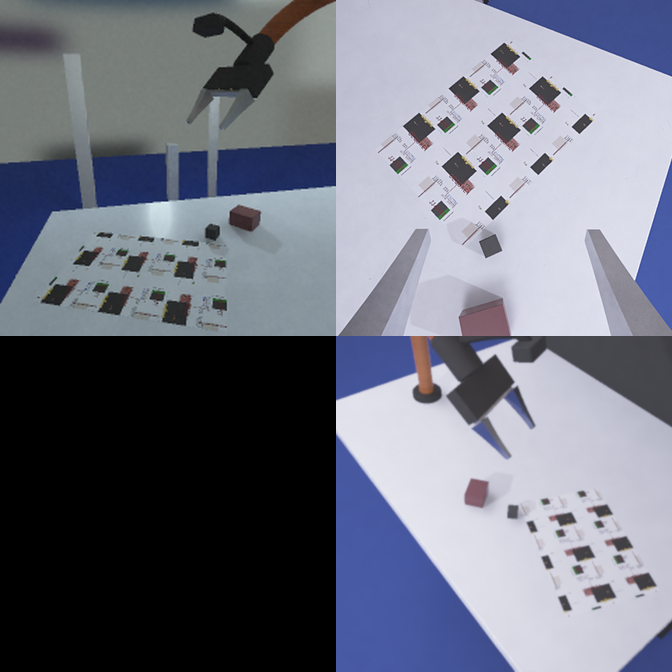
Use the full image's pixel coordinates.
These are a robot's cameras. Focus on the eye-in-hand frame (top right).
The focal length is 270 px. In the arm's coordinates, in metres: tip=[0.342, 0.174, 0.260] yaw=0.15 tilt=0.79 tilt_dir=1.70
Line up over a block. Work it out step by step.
Block: pixel (490, 246)
Spot straight below the gripper: (505, 235)
Error right in the picture ~ -0.020 m
Error up in the picture ~ -0.013 m
Picture right, in the arm's axes = (cos(yaw), sin(yaw)) = (cos(0.15), sin(0.15)) = (0.989, 0.149)
Picture up, in the arm's axes = (-sin(yaw), cos(yaw)) = (-0.149, 0.989)
Move = error right * picture right + error up * picture up = -0.020 * (0.989, 0.149) + (-0.013) * (-0.149, 0.989) = (-0.018, -0.016) m
Target = tip + move = (0.342, 0.174) + (-0.018, -0.016) = (0.324, 0.158) m
Distance to move = sqrt((-0.018)**2 + (-0.016)**2) = 0.024 m
Already lined up (within 0.02 m)? 0.024 >= 0.02, so no
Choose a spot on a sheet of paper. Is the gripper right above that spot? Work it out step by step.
Sheet of paper: pixel (485, 139)
Spot straight below the gripper: (505, 235)
Error right in the picture ~ -0.032 m
Error up in the picture ~ 0.150 m
Picture right, in the arm's axes = (cos(yaw), sin(yaw)) = (cos(0.15), sin(0.15)) = (0.989, 0.149)
Picture up, in the arm's axes = (-sin(yaw), cos(yaw)) = (-0.149, 0.989)
Move = error right * picture right + error up * picture up = -0.032 * (0.989, 0.149) + 0.150 * (-0.149, 0.989) = (-0.054, 0.144) m
Target = tip + move = (0.342, 0.174) + (-0.054, 0.144) = (0.288, 0.318) m
Distance to move = sqrt((-0.054)**2 + 0.144**2) = 0.154 m
Lined up (within 0.02 m)? 0.154 >= 0.02, so no
